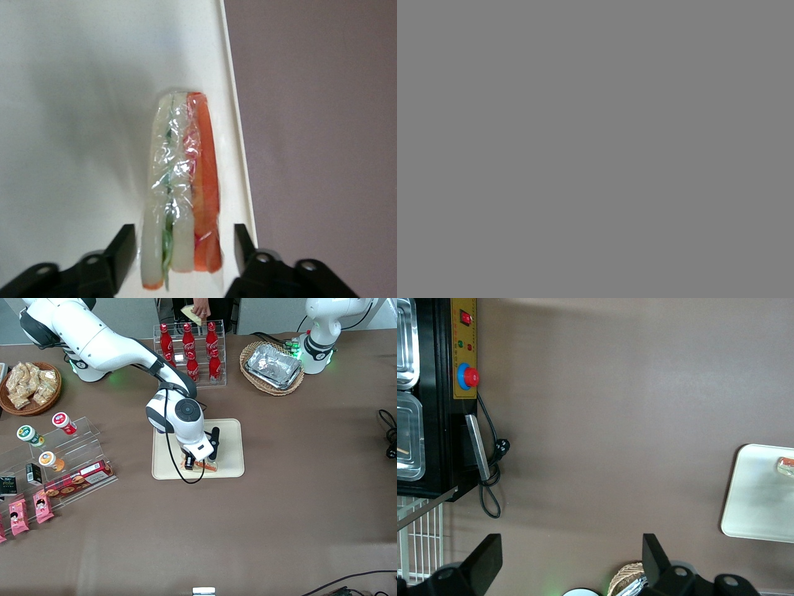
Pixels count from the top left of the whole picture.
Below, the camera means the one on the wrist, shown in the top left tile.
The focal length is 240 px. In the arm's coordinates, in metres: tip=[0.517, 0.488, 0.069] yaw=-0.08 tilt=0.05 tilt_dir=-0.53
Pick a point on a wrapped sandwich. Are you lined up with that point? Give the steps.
Wrapped sandwich: at (183, 192)
Where the gripper would land: (186, 231)
Gap right in the image ≈ -0.001 m
Gap up in the image ≈ 0.026 m
Image right, in the arm's axes = (cos(yaw), sin(yaw)) = (cos(-0.08), sin(-0.08)) = (0.997, -0.080)
Image up, in the arm's axes = (-sin(yaw), cos(yaw)) = (0.080, 0.997)
Move = gap right · image right + gap up · image up = -0.001 · (0.997, -0.080) + 0.026 · (0.080, 0.997) = (0.001, 0.026) m
Goal = tip + move = (0.517, 0.488) + (0.001, 0.026) = (0.518, 0.514) m
Distance to move = √(0.001² + 0.026²) = 0.026 m
Lined up (within 0.02 m)? 0.026 ≥ 0.02, so no
